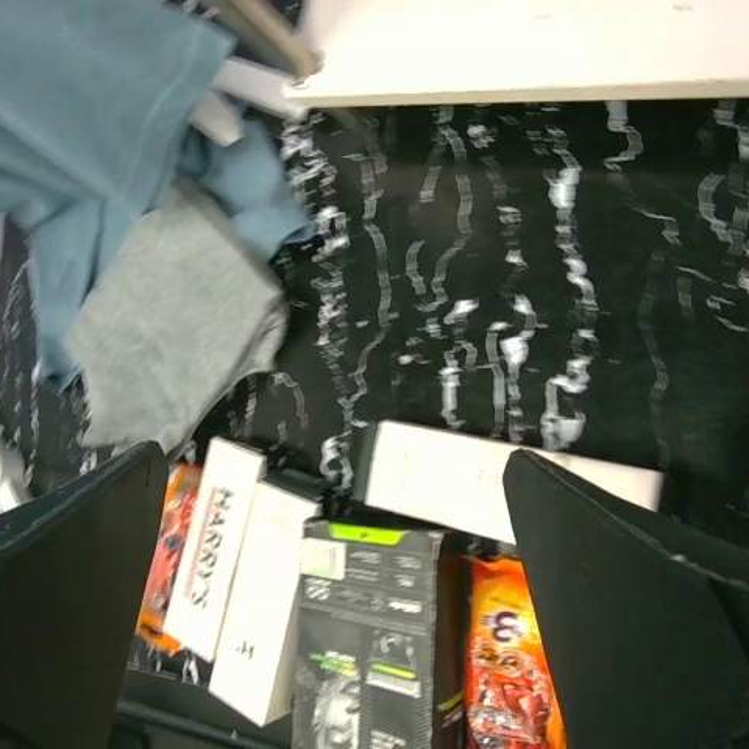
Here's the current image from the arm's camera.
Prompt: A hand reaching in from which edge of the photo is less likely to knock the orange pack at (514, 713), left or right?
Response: Left.

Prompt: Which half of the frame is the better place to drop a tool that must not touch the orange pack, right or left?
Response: Left.

